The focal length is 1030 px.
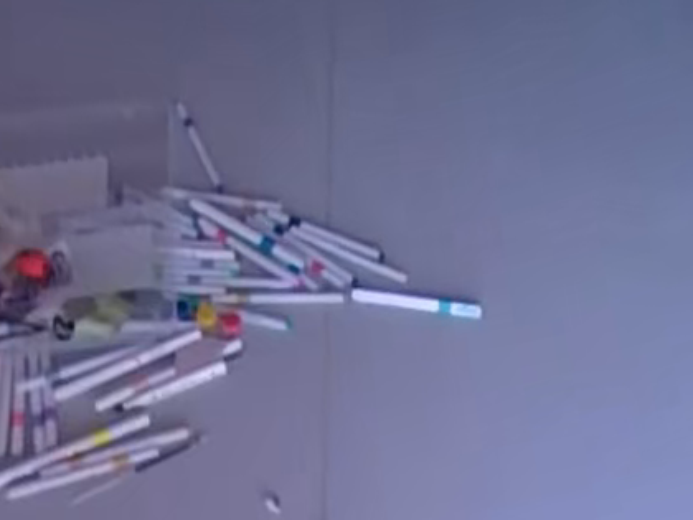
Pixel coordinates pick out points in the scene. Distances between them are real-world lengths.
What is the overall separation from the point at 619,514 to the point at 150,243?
0.510 m

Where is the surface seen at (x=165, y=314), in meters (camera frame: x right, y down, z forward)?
(-0.169, 0.051, 0.987)

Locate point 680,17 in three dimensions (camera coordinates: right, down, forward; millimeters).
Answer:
(379, -276, 1144)

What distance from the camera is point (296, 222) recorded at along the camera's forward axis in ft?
3.470

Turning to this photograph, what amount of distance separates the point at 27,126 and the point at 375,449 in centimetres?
53.1

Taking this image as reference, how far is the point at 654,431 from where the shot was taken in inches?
38.60

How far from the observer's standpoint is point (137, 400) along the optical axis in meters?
0.947

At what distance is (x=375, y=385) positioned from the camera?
96.1 cm

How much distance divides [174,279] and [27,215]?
0.162 m

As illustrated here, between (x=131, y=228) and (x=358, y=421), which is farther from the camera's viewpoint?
(x=131, y=228)

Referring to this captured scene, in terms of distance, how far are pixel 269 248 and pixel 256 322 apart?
3.15 inches

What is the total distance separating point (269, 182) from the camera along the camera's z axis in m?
1.191

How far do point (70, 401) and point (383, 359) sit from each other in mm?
286

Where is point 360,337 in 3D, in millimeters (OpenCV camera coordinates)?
(14, 74, 985)

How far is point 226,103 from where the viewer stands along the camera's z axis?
1090mm

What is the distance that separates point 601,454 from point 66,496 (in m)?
0.468

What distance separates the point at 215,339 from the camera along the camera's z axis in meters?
0.976

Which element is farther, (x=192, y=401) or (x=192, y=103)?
(x=192, y=103)

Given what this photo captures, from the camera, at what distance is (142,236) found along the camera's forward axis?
103.8 cm

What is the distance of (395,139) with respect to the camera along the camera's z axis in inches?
39.74

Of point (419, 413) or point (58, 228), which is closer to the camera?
point (419, 413)
